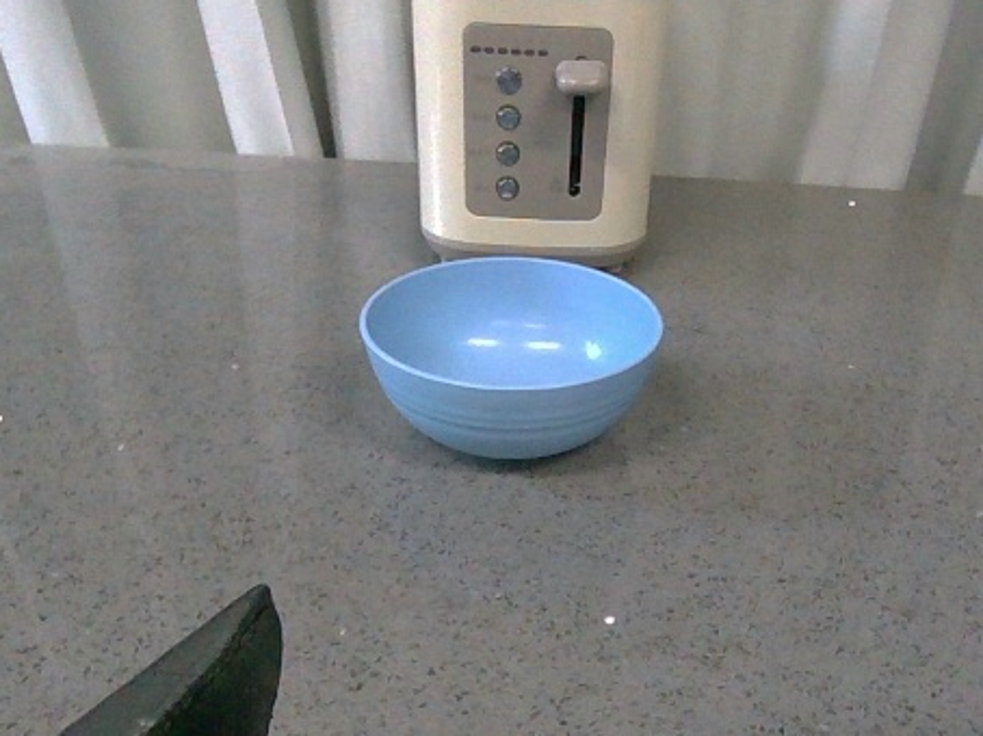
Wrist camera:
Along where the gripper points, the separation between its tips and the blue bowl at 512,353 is 13.2 inches.
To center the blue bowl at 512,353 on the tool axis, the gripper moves 1.1 inches to the left and 4.7 inches down.
